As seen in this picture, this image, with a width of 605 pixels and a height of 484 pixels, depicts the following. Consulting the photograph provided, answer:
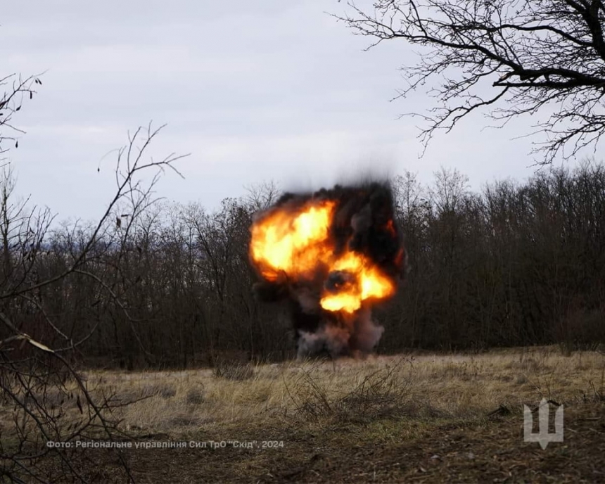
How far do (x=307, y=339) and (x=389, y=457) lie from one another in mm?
25913

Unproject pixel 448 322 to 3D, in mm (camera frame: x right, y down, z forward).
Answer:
(10206, 5632, 45688)

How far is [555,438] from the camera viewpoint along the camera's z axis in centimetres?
586

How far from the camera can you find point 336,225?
31156 millimetres

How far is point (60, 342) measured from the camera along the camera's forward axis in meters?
8.22

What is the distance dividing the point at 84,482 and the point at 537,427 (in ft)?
13.7

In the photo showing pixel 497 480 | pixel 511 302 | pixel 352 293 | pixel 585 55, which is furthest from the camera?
pixel 511 302

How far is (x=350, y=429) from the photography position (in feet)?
27.8

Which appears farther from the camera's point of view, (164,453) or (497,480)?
(164,453)

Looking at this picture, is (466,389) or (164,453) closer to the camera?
(164,453)

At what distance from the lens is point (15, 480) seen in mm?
5039

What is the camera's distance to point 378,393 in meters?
9.63

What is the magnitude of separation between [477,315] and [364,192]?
19.1 meters

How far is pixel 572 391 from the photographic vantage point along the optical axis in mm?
12023

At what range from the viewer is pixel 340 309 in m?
30.8

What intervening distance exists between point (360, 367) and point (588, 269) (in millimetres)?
30041

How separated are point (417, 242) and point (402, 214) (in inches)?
93.5

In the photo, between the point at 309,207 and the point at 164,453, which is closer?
the point at 164,453

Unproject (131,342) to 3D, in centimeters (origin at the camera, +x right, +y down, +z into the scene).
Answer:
(-1036, 609, 3969)

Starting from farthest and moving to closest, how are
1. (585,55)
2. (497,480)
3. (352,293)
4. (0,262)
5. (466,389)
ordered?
1. (352,293)
2. (466,389)
3. (585,55)
4. (0,262)
5. (497,480)

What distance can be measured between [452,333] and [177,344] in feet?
62.2

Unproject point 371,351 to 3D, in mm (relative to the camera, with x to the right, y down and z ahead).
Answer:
(3423, 5404, 32281)

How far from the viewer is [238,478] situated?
6.97m
